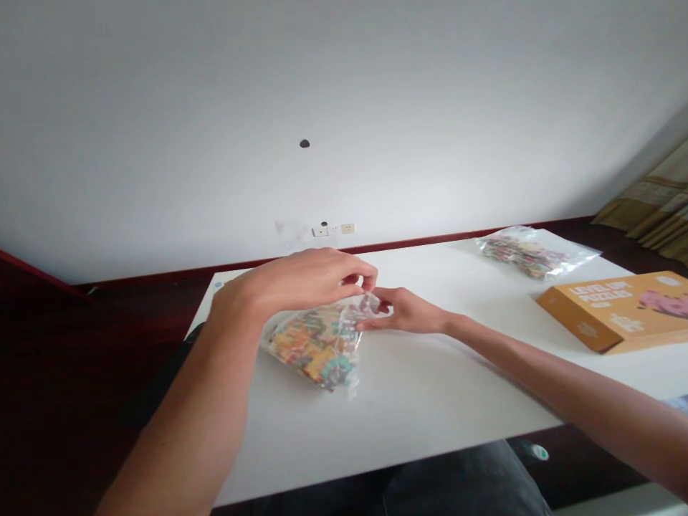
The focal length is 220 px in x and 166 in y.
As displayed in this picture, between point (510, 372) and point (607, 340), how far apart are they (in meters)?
0.164

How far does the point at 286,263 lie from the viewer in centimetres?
20.0

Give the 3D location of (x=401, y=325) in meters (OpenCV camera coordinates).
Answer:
(0.080, 0.125, 0.306)

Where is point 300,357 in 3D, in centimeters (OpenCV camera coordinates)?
(-6.2, 19.1, 32.4)

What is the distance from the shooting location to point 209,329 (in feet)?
0.585

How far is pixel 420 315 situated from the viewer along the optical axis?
306mm

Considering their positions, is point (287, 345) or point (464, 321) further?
point (287, 345)

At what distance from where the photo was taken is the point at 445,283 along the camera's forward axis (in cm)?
49.4

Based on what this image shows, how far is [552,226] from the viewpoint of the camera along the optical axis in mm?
1866

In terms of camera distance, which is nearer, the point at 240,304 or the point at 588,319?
the point at 240,304

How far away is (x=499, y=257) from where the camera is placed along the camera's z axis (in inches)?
19.96

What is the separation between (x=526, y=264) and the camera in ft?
1.545

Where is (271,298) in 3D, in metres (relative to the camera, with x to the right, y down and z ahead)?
(-0.057, 0.042, 0.176)

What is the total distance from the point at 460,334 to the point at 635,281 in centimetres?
36.2

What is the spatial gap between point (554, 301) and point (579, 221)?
218.2 cm

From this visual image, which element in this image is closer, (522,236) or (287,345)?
(287,345)

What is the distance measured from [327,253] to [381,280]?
343 millimetres

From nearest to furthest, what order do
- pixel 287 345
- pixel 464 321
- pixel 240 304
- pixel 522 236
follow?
1. pixel 240 304
2. pixel 464 321
3. pixel 287 345
4. pixel 522 236

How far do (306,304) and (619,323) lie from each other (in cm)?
44.2

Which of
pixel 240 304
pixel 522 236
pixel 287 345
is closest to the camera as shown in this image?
pixel 240 304

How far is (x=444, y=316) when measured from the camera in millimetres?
304

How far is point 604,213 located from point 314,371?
2450mm

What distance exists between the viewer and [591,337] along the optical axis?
0.316 meters
